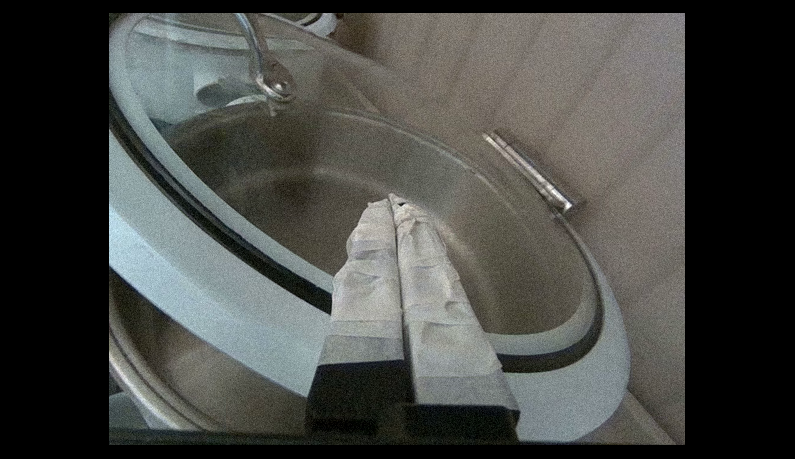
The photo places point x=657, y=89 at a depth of 29.9 cm.
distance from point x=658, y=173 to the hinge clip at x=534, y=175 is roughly 9.3 cm
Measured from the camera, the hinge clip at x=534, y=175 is 36.7 cm away.
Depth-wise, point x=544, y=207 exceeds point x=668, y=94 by 5.0 cm.
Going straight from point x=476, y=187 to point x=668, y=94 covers 15.7 cm.
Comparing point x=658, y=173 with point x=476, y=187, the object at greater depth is point x=476, y=187.
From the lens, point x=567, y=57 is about 35.0 cm away.
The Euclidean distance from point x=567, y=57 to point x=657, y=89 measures 8.2 cm.
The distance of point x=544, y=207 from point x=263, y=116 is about 26.1 cm.
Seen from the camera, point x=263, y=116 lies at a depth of 33.5 cm.
